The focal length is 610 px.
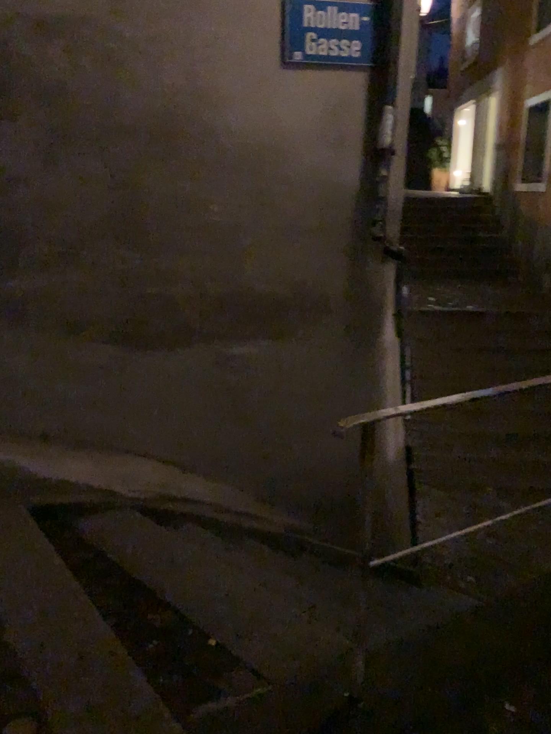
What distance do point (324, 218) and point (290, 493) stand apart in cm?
168

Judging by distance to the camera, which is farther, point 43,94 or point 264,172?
point 264,172

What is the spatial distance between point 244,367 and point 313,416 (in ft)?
1.77

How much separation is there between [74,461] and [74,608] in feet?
4.41

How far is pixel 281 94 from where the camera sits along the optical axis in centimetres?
312

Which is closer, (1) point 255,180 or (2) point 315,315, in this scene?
(1) point 255,180

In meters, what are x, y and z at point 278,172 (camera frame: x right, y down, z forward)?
(0.02, -0.99, 3.23)

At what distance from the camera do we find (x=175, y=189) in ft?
10.3

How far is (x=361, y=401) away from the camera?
3.71 m

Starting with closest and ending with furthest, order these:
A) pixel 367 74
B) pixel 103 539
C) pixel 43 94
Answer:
pixel 103 539 < pixel 43 94 < pixel 367 74

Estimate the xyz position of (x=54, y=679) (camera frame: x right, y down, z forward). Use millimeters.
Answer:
(-607, 887, 1687)

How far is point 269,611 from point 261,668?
30 cm

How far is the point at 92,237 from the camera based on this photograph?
3.13 metres

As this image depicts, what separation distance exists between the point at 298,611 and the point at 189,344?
1636 millimetres

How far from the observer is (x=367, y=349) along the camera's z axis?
362 cm

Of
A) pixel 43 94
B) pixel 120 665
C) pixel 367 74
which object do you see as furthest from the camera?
pixel 367 74

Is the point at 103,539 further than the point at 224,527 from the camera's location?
No

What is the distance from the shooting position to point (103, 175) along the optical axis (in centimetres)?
306

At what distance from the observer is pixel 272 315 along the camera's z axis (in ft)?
11.3

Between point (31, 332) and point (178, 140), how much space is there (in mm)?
1257

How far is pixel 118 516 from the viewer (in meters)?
2.84

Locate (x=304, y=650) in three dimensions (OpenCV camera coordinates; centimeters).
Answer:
(10, 96, 200)

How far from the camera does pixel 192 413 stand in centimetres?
352
